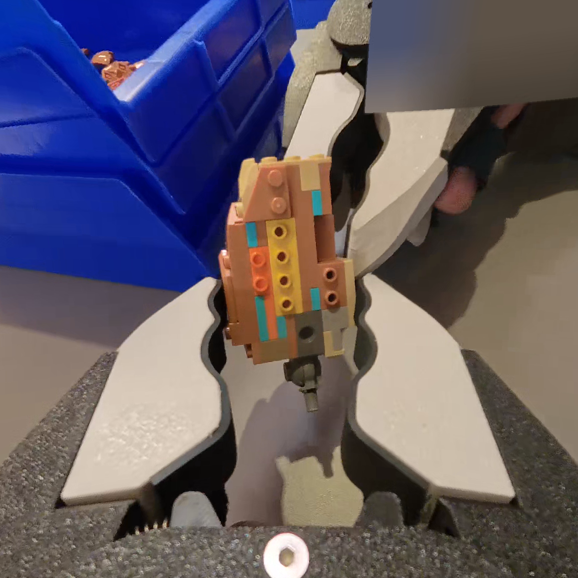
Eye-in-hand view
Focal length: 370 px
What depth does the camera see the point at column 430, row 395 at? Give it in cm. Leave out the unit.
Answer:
7.8
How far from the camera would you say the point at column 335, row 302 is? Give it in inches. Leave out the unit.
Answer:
5.0
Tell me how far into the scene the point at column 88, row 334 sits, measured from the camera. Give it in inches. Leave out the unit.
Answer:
9.5
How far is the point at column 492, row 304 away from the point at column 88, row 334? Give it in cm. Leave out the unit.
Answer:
25.0
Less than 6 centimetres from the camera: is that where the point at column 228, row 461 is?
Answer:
No.
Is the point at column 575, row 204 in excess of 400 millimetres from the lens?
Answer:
No.
